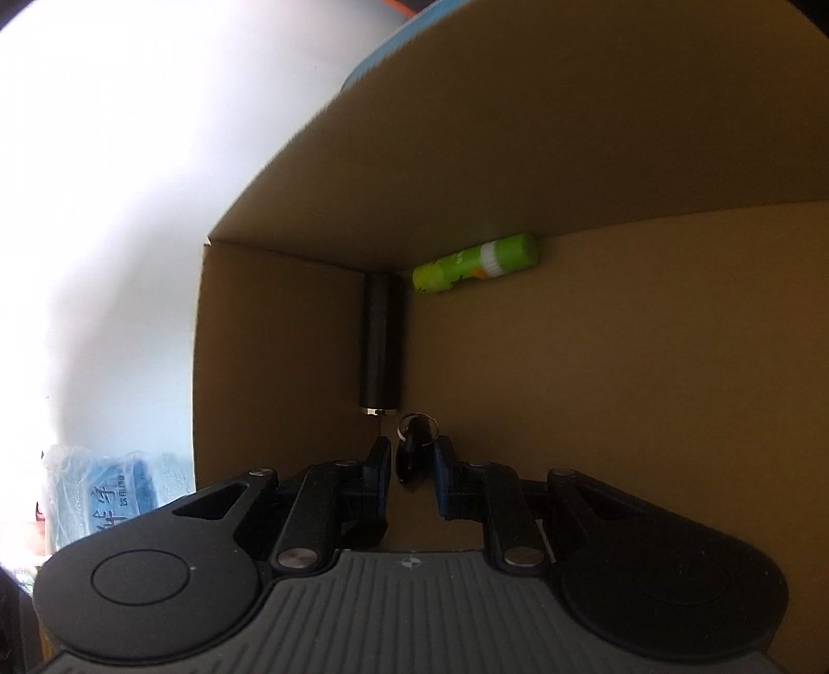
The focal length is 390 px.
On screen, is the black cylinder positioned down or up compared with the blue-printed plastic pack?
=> Up.
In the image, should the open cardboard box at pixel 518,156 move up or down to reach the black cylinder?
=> Down.
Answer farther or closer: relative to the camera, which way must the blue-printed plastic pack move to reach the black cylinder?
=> Closer.
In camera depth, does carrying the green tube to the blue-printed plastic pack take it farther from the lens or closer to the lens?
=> Farther.
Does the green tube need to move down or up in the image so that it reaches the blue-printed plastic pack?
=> Down.
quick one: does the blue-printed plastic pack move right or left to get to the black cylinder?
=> Right.
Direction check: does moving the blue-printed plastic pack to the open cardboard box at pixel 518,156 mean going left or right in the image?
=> Right.
